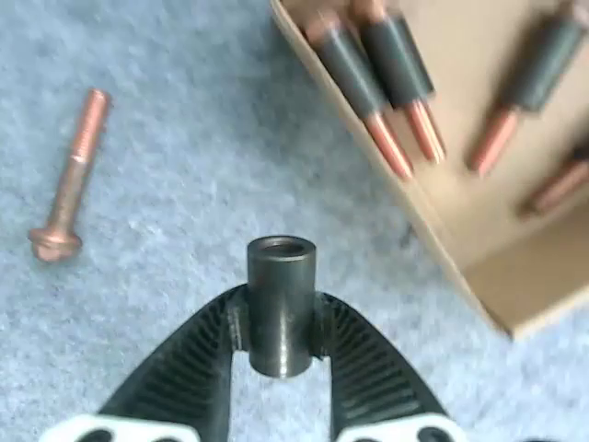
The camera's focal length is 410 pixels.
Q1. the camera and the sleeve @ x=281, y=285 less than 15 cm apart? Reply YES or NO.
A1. YES

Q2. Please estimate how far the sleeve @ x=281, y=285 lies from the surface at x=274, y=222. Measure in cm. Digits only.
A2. 8.4

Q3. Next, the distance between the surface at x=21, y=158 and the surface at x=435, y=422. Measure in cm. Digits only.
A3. 18.8

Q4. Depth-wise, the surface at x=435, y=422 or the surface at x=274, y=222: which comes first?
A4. surface at x=435, y=422

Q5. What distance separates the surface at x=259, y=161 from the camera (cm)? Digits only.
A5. 18.2

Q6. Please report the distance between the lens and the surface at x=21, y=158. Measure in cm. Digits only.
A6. 17.8

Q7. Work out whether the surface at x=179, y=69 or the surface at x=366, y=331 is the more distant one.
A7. surface at x=179, y=69

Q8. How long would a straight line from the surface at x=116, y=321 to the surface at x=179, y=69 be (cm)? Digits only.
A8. 11.9

